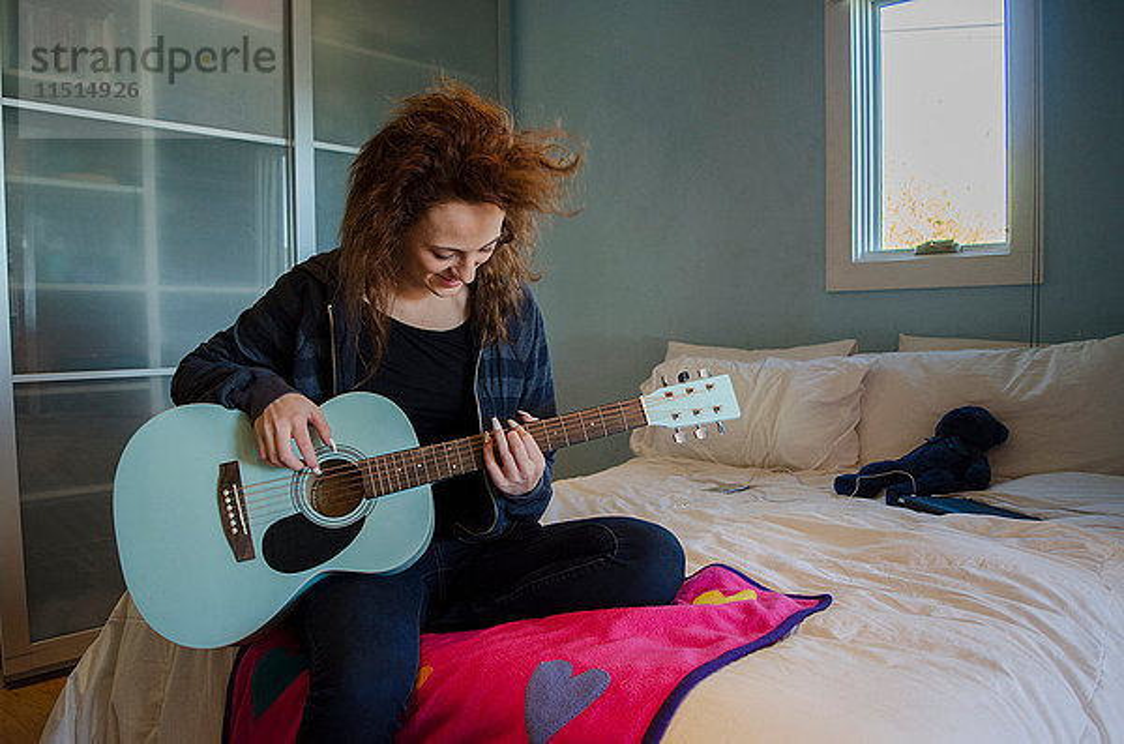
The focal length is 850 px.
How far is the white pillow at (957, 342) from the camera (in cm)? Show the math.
Opposite edges: (898, 337), (1031, 346)
Real span: about 35.7 cm
Span in the image = sqrt((1031 - 898)^2 + (346 - 337)^2) = 133 px
Distance from the camera = focal length * real span / span in the image = 850 * 35.7 / 133 = 228.2 cm
